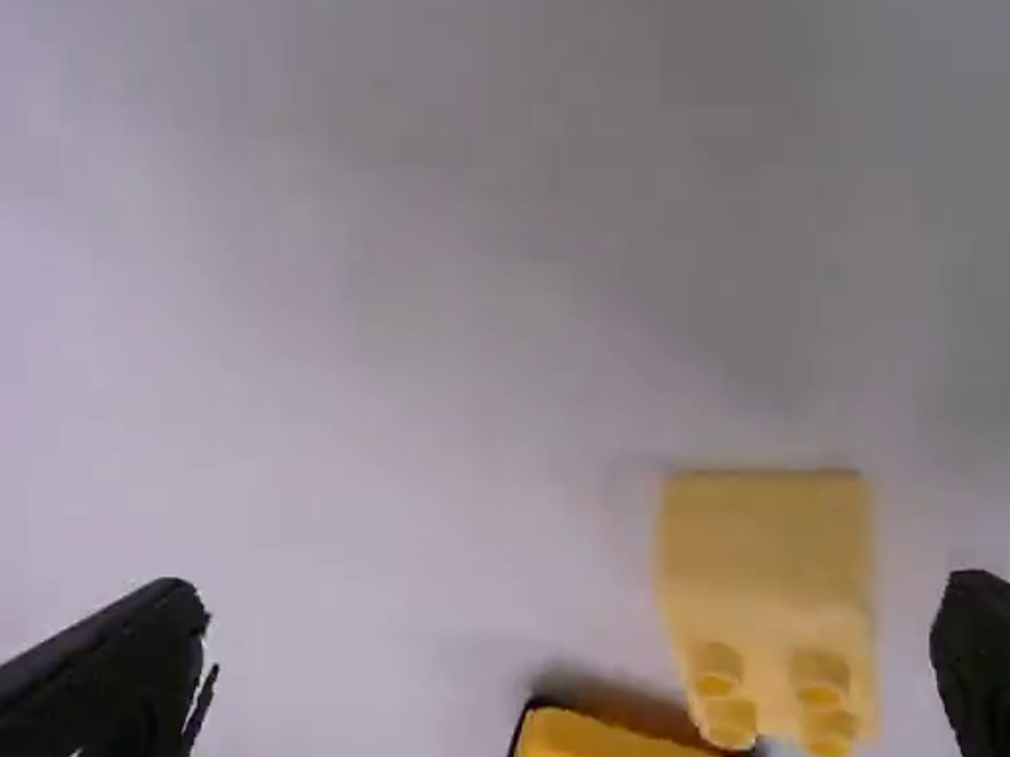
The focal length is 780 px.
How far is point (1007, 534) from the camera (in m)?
0.124
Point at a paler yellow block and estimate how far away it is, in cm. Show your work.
Position in the image: (765, 552)
Endpoints: (664, 618), (869, 613)
Size in the image = sqrt((869 - 664)**2 + (618 - 613)**2) = 205 px
Actual size ~ 3.2 cm
Distance from the camera = focal length * actual size / size in the image = 780 * 3.2 / 205 = 12.2 cm
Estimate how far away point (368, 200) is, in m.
0.115
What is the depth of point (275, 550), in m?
0.191
